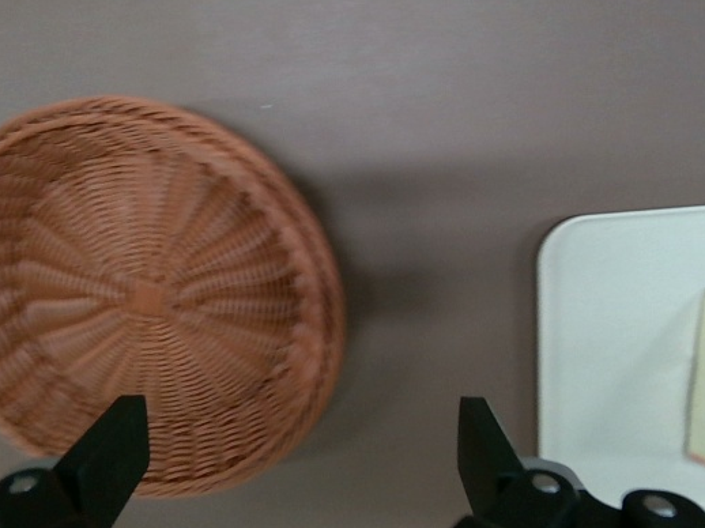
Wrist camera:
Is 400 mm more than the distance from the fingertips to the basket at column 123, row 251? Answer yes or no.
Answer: yes
